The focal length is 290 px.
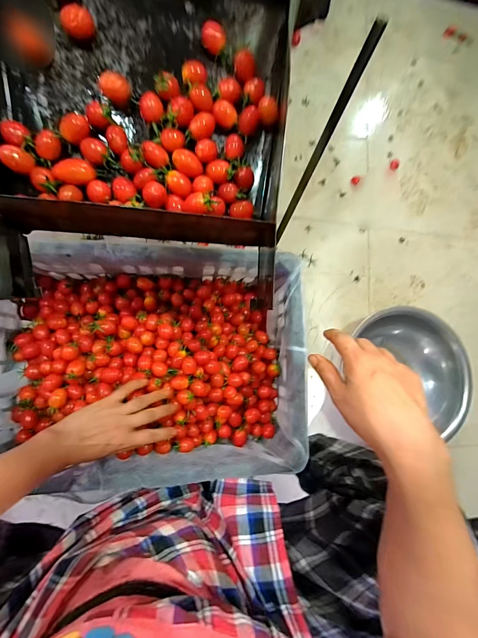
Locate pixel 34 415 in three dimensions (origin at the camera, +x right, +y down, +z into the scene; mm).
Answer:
(-318, 150, 447)

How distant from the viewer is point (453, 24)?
864 millimetres

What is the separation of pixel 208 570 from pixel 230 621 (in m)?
0.099

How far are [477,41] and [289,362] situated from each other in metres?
1.200

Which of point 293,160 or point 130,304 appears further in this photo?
point 293,160

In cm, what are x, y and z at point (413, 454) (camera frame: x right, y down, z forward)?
(13.0, 10.1, 21.4)

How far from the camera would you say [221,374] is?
1.558 ft

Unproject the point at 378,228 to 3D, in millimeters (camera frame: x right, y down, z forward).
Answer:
(385, -248, 790)

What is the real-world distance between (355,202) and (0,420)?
89.5cm

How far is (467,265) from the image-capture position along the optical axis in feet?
2.680

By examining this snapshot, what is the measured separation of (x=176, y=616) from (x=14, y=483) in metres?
0.201

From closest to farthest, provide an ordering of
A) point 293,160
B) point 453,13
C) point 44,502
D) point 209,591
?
point 209,591, point 44,502, point 293,160, point 453,13

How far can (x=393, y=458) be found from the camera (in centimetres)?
22.0

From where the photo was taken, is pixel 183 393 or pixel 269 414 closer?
pixel 183 393

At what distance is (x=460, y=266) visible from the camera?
2.674 ft

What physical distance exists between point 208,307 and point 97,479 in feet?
0.999

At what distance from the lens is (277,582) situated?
31.8 cm

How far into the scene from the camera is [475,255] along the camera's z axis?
826mm

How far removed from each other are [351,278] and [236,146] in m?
0.552

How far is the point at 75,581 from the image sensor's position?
287 mm

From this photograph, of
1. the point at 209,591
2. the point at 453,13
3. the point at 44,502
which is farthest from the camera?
the point at 453,13

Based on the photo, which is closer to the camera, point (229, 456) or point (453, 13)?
point (229, 456)

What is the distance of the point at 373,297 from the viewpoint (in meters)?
0.768
